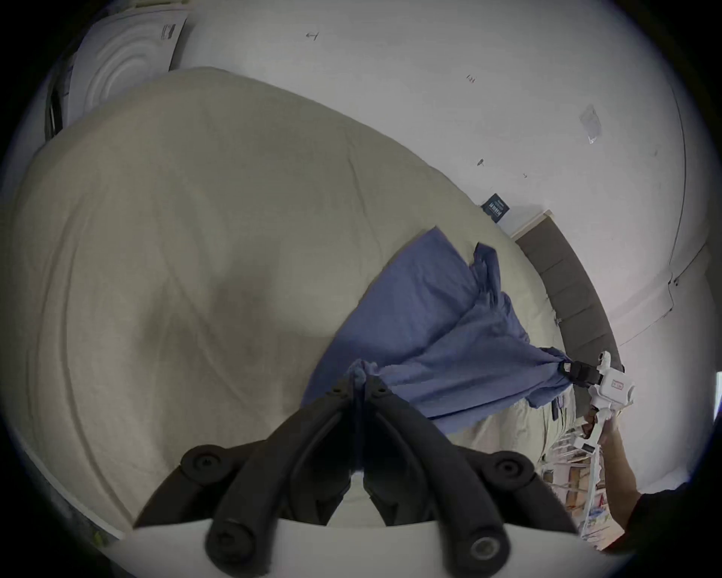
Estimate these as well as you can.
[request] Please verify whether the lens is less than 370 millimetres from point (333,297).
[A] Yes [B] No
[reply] [A]
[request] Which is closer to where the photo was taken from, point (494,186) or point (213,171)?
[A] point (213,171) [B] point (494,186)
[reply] [A]
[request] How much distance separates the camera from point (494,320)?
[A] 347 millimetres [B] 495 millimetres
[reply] [A]
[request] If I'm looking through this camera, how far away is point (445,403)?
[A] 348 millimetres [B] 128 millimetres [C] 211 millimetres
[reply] [C]
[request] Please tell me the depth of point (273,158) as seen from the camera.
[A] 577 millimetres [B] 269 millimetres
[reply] [B]
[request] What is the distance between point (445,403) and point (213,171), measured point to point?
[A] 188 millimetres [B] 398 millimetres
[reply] [B]
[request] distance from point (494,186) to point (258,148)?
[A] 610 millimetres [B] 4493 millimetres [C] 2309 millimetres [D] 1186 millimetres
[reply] [D]
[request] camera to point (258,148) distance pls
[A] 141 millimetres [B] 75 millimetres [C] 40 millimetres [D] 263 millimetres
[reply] [D]
